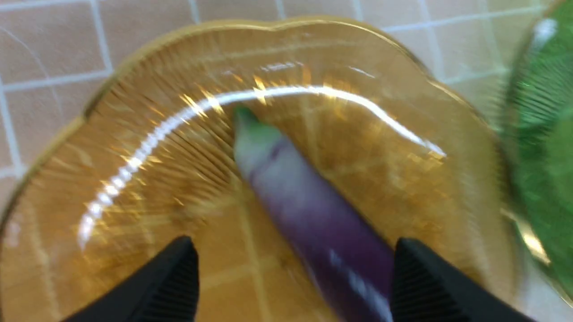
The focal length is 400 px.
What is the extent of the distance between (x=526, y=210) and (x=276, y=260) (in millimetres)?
163

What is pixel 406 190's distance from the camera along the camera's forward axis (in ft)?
0.796

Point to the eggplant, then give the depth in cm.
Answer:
[308, 206], 19.0 cm

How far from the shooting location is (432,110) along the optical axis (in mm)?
230

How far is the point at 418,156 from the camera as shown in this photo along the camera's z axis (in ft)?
0.776

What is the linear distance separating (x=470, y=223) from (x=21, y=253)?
24.0 centimetres

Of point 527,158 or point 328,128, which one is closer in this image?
point 328,128

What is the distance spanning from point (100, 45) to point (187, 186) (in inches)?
3.21

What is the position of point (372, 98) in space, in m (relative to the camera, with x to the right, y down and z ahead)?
(0.046, -0.037, 0.221)

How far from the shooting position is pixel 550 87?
0.266 m

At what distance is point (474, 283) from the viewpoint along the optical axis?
89mm

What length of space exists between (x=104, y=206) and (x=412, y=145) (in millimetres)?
166

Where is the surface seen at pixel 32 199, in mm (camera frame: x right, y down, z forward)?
(-109, 14, 172)

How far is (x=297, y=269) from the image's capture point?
22.2 cm

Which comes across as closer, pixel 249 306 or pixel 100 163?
pixel 100 163

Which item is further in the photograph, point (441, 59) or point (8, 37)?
point (441, 59)

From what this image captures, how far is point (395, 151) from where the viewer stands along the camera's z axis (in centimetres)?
23.4

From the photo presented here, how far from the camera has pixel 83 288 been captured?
0.586ft
